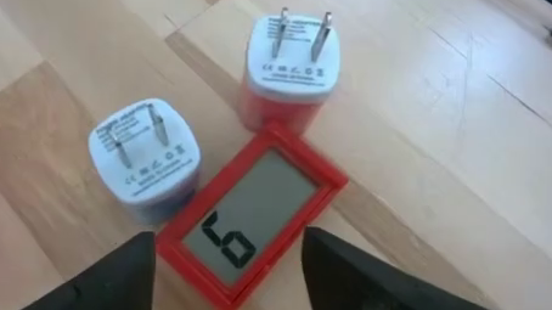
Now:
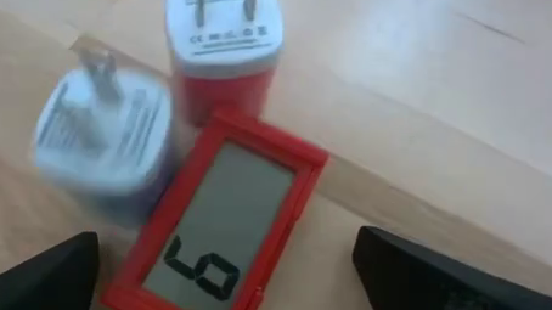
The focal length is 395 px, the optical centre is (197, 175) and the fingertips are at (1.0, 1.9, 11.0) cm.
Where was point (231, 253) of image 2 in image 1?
[252, 235]
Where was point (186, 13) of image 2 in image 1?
[265, 45]
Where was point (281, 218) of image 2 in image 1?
[297, 218]
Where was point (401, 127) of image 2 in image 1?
[418, 171]
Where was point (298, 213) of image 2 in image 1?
[311, 218]
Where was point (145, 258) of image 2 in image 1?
[189, 222]
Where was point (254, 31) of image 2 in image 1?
[314, 71]
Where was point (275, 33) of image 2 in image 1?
[330, 76]
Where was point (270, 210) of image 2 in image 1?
[291, 211]
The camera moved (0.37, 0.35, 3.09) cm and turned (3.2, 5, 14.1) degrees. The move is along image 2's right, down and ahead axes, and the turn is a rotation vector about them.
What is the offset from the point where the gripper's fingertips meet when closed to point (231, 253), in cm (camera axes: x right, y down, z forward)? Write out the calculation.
In image 1: (252, 235)
Lens distortion: small
Corrected for the turn = (252, 235) rotated by (-3.2, -5, -14.1) degrees = (233, 246)
Parallax in y = 246 − 253 = -7 px, too small to triangulate
Estimated depth ≈ 9.8 cm
Right of the camera = (x − centre x) × depth ÷ focal length = (231 − 197) × 9.8 ÷ 395 = 0.8 cm
Down from the camera = (y − centre y) × depth ÷ focal length = (253 − 175) × 9.8 ÷ 395 = 1.9 cm
From the fingertips = (right, down, depth) − fingertips = (0.8, 1.9, 9.8) − (1.0, 1.9, 11.0) = (-0.2, 0.0, -1.2) cm
Is that point where the fingertips would close? yes
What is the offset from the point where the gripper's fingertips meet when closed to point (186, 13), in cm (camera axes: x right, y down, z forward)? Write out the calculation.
In image 1: (265, 45)
Lens distortion: small
Corrected for the turn = (265, 45) rotated by (-3.2, -5, -14.1) degrees = (199, 62)
Parallax in y = 62 − 13 = 49 px
Pixels from centre = 62 − 175 = -113 px
Depth = (focal length × move down − pixels from centre × move ahead) ÷ parallax = (395 × 0.35 − (-113) × 3.09) ÷ 49 = (138.25 − (-349.17)) ÷ 49 = 487.42 ÷ 49 = 9.9 cm
Right of the camera = (x − centre x) × depth ÷ focal length = (186 − 197) × 9.9 ÷ 395 = -0.3 cm
Down from the camera = (y − centre y) × depth ÷ focal length = (13 − 175) × 9.9 ÷ 395 = -4.1 cm
From the fingertips = (right, down, depth) − fingertips = (-0.3, -4.1, 9.9) − (1.0, 1.9, 11.0) = (-1.3, -6.0, -1.1) cm
Is that point where the fingertips would close? no
